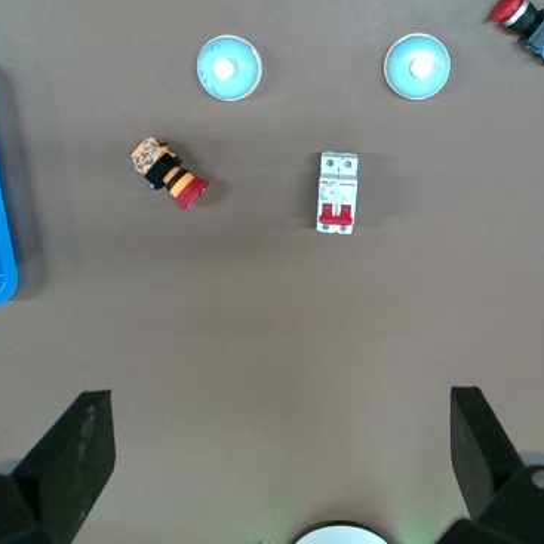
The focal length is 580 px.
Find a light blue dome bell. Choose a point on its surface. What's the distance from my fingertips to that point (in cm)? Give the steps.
Where the fingertips would meet: pixel (281, 399), depth ≈ 16.4 cm
Light blue dome bell: pixel (229, 61), depth ≈ 53.7 cm
Forward = object depth − fingertip depth = 53.7 − 16.4 = 37.3 cm
Right of the fingertips ≈ -7.3 cm
Down from the fingertips ≈ -18.0 cm
Total distance = √(forward² + right² + down²) = √(37.3² + (-7.3)² + (-18.0)²) = 42.1 cm
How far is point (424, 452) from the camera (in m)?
0.674
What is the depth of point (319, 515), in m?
0.698
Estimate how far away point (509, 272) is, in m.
0.617
